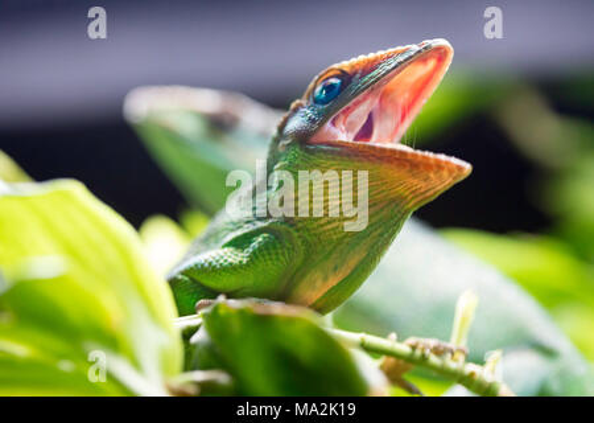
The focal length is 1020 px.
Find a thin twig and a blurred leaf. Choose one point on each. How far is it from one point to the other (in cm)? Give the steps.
Thin twig: at (430, 362), depth: about 19.8 cm
Blurred leaf: at (279, 350), depth: about 17.7 cm
Difference in the image plane: about 2.9 cm
Depth difference = 19.8 - 17.7 = 2.1 cm
Distance = sqrt(difference in the image plane^2 + depth difference^2) = sqrt(2.9^2 + 2.1^2) = 3.6 cm
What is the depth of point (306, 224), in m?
0.23
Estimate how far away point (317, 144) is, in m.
0.24
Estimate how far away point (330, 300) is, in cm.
23.2
